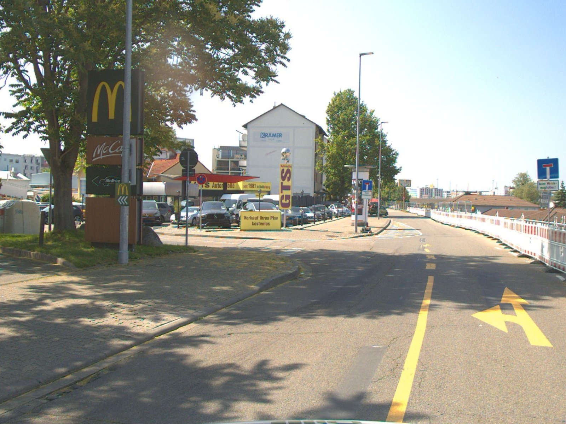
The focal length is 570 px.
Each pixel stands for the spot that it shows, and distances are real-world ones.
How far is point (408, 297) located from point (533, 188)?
30.7 feet

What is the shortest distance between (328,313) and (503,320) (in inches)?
98.9

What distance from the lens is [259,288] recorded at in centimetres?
1098

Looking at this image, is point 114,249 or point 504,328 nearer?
point 504,328

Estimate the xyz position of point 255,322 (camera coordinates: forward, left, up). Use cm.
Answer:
(815, 39, -150)

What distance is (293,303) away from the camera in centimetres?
962

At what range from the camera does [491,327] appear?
757 centimetres

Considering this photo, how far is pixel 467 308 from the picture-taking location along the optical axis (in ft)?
29.4

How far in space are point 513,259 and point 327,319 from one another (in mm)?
10988

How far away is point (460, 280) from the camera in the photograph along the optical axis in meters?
12.4

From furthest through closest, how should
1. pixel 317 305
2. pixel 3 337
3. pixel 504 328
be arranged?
pixel 317 305, pixel 504 328, pixel 3 337

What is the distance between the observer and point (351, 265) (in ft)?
50.7

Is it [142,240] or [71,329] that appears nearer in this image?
[71,329]

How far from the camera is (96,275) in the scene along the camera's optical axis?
11140 millimetres

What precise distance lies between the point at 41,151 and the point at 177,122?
30.5 ft

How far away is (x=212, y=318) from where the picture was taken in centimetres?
841

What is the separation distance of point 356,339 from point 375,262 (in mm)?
9442

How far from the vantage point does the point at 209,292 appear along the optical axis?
10.0m

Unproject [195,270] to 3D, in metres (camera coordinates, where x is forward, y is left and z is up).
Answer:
(12.29, 1.89, -1.21)

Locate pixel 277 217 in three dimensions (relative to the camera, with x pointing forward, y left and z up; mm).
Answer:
(33501, 345, -325)

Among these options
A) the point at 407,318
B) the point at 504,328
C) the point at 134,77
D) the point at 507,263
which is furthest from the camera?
the point at 507,263

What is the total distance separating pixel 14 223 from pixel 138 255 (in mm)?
11421
